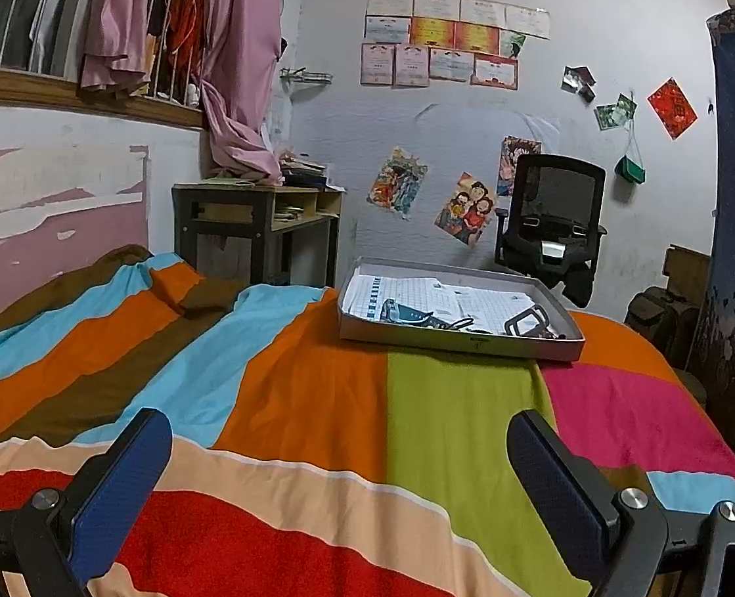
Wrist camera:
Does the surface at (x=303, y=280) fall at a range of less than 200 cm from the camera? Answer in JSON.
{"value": false}
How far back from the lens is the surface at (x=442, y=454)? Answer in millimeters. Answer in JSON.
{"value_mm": 387}
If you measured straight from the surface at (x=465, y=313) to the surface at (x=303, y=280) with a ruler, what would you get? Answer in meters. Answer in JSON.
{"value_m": 2.054}
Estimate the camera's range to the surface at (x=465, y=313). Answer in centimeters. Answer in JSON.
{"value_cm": 62.5}
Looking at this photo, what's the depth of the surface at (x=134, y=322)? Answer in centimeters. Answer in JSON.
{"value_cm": 78.4}
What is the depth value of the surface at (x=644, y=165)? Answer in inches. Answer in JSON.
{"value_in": 80.1}
